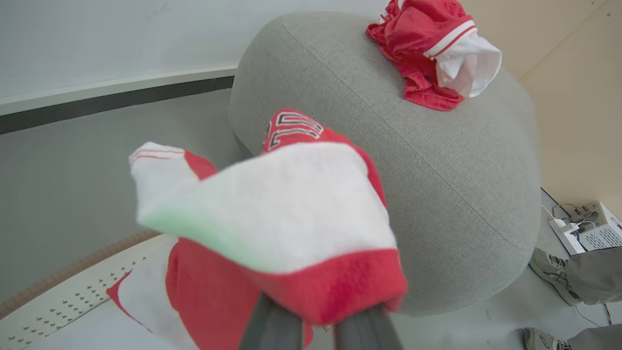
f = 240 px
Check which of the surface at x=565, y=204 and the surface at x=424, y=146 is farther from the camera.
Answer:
the surface at x=565, y=204
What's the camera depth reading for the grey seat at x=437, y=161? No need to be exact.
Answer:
0.31 m
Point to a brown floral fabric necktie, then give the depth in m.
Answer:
can't see any brown floral fabric necktie
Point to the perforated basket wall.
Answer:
x=62, y=292
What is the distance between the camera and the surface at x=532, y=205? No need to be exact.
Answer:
0.33 m
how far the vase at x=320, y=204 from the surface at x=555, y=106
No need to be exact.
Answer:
not in frame
